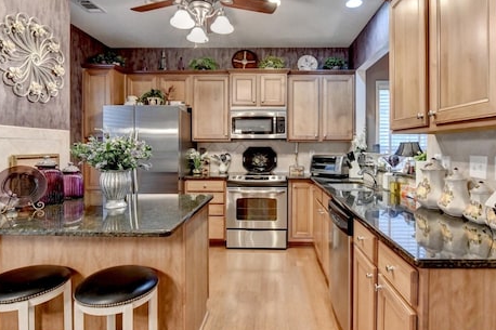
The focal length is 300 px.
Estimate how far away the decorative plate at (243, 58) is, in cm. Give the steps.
Endpoints: (231, 59), (258, 59)
Actual span: about 39.7 cm
Apparent span = 258 - 231 = 27 px
Depth = focal length * actual span / apparent span = 300 * 39.7 / 27 = 441.1 cm
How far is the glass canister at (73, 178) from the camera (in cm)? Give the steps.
Endpoints: (71, 161), (74, 199)
Actual span: about 27.7 cm
Apparent span = sqrt((74 - 71)^2 + (199 - 161)^2) = 38 px
Depth = focal length * actual span / apparent span = 300 * 27.7 / 38 = 218.7 cm
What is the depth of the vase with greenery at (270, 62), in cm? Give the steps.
Endpoints: (259, 62), (284, 62)
Actual span: about 34.8 cm
Apparent span = 284 - 259 = 25 px
Depth = focal length * actual span / apparent span = 300 * 34.8 / 25 = 417.6 cm
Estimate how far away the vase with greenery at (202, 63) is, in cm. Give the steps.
Endpoints: (189, 64), (218, 64)
Actual span: about 40.1 cm
Apparent span = 218 - 189 = 29 px
Depth = focal length * actual span / apparent span = 300 * 40.1 / 29 = 414.8 cm
